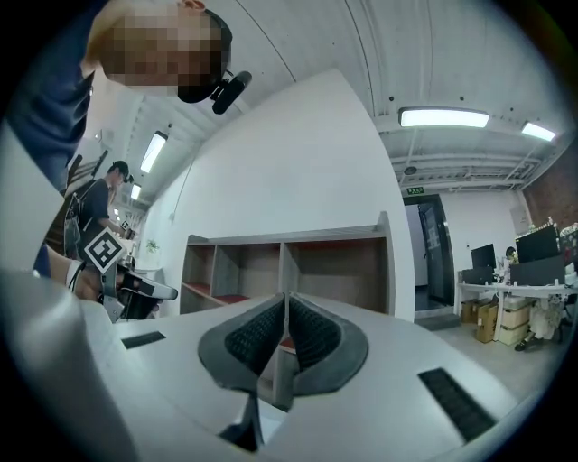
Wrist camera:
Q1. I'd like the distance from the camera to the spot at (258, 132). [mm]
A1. 898 millimetres.

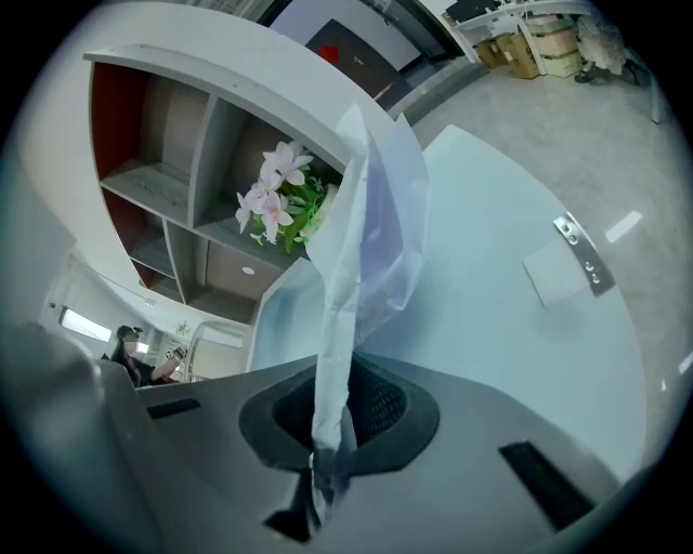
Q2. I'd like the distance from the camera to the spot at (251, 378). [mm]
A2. 64 millimetres.

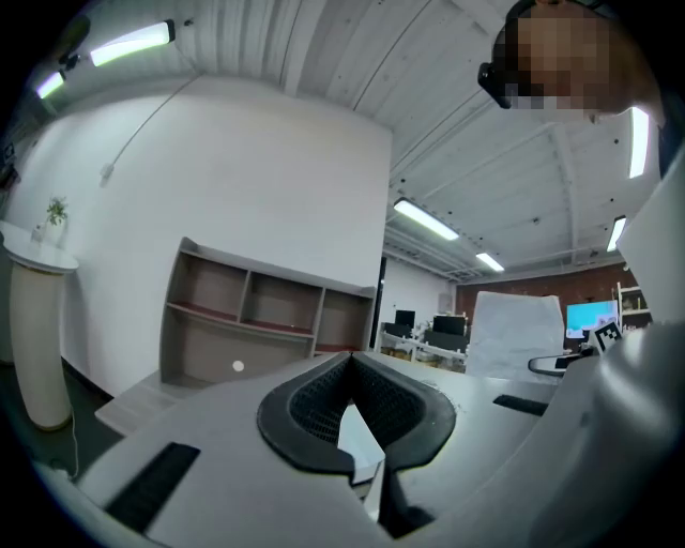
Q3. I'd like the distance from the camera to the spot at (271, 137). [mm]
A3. 794 millimetres.

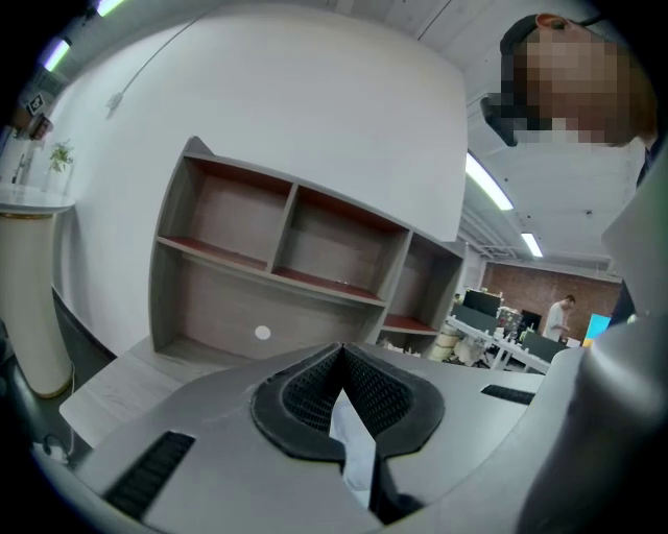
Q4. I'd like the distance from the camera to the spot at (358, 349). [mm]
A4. 99 millimetres.

